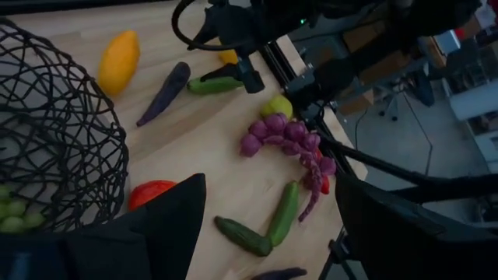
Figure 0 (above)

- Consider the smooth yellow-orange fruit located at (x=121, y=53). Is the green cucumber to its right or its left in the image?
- right
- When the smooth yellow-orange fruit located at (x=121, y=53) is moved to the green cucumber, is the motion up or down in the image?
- down
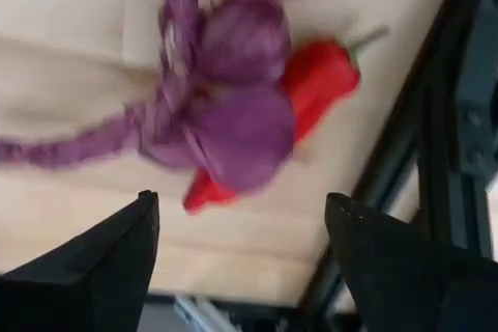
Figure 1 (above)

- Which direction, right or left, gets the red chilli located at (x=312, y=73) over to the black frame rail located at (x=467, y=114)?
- right
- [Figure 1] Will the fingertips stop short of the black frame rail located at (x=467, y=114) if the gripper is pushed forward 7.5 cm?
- no
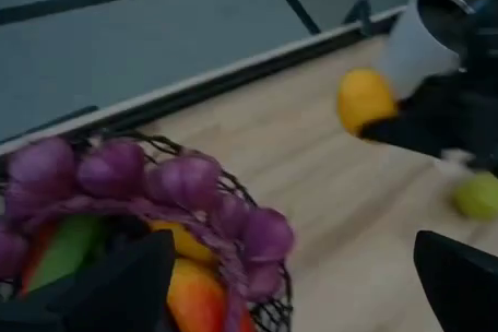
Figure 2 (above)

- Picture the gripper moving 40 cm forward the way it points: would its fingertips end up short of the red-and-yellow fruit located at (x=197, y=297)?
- no
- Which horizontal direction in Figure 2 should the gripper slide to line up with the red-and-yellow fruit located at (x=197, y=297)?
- left
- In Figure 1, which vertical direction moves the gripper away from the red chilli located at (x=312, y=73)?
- down
